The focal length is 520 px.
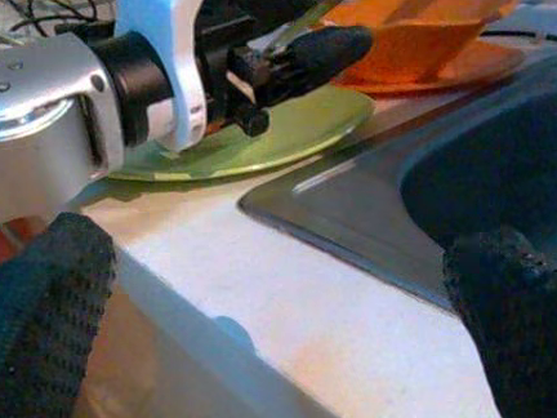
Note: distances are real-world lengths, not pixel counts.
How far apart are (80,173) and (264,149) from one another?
0.436 feet

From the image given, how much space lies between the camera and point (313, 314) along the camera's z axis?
7.81 inches

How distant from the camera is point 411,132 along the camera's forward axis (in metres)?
0.36

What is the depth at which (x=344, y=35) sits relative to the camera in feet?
0.82

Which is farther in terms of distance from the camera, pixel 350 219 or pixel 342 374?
pixel 350 219

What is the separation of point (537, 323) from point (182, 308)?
0.16m

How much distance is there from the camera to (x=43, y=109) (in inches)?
7.05

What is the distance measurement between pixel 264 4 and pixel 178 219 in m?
0.12

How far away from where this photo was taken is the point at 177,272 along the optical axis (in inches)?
9.06

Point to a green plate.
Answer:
(266,139)

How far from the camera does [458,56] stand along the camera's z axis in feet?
1.42

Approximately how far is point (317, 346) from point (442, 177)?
0.20 metres

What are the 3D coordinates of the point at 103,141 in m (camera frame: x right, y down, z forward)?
(-0.069, -0.027, 0.201)

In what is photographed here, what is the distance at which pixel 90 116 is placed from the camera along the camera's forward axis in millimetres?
195

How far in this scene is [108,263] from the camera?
0.09m

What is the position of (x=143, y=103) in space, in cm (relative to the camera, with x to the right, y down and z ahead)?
(-5.4, -4.2, 20.6)

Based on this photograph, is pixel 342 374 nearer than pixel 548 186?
Yes

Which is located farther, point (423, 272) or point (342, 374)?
point (423, 272)
